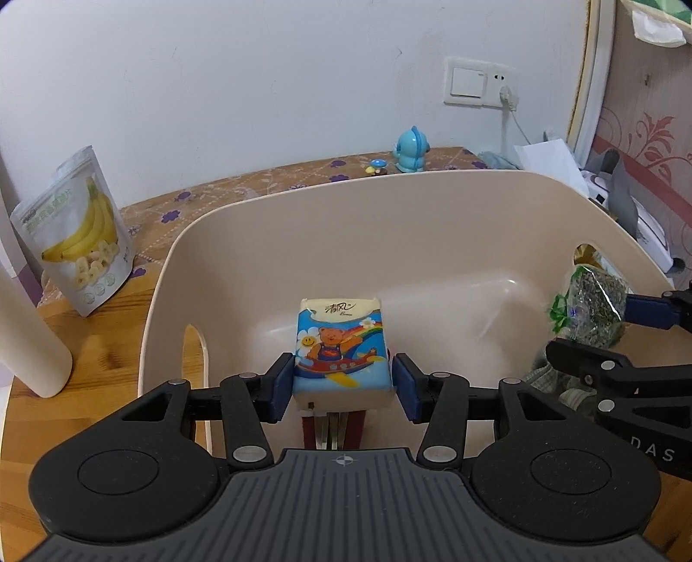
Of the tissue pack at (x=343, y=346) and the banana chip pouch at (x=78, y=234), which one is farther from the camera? The banana chip pouch.
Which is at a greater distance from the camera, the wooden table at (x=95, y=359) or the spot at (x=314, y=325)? The wooden table at (x=95, y=359).
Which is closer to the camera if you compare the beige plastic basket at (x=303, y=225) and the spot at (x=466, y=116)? The beige plastic basket at (x=303, y=225).
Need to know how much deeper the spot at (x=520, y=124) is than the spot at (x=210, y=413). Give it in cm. 46.1 cm.
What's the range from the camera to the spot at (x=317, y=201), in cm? 20.4 cm.
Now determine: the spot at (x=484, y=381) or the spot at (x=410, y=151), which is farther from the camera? The spot at (x=410, y=151).
